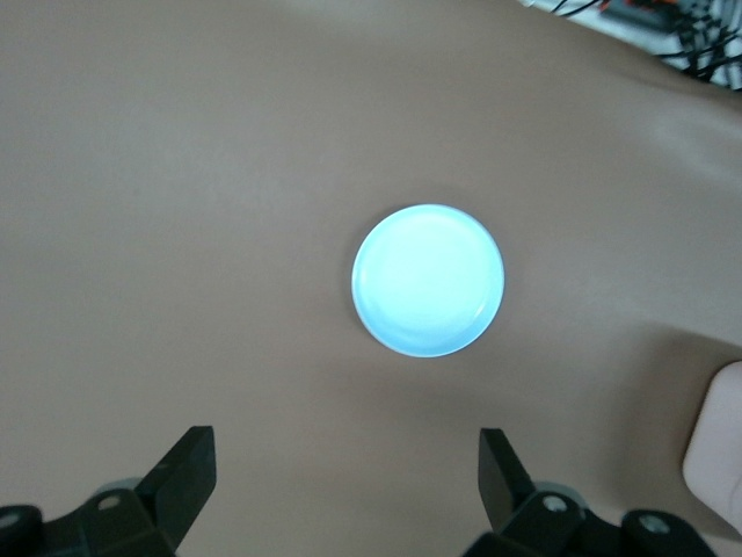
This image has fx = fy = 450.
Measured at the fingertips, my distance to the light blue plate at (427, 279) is 409mm.
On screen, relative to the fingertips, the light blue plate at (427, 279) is higher.
